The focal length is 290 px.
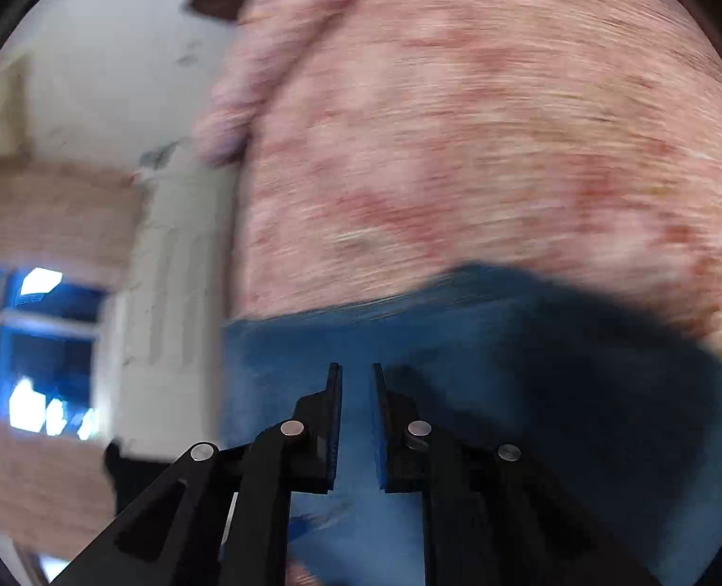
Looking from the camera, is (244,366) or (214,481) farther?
(244,366)

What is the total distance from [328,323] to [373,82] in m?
0.198

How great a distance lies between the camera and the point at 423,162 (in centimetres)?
14.1

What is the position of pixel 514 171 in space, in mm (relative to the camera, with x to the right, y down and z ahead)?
(61, -49, 97)

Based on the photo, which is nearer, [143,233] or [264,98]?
[264,98]

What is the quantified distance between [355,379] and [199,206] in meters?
1.767

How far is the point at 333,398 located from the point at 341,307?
8.9cm

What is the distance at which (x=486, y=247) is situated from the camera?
0.109m

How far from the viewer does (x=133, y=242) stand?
146.9 cm

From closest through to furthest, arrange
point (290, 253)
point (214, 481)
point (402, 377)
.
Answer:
point (214, 481) < point (402, 377) < point (290, 253)

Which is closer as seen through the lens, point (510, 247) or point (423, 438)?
point (423, 438)

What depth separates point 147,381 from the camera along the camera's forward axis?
1.042m

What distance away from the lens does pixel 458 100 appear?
0.412 ft

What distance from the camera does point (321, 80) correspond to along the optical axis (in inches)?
12.03

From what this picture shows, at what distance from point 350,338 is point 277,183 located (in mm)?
259

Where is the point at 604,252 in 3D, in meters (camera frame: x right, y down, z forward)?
(0.078, -0.014, 0.069)

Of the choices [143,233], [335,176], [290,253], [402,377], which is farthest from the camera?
[143,233]

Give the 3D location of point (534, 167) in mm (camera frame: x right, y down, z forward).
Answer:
(67, -49, 90)

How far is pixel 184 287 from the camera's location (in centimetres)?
132.1

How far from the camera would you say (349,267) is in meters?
0.186

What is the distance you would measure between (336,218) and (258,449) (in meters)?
0.171

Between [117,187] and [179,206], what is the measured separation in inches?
30.30

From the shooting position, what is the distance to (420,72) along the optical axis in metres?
0.152
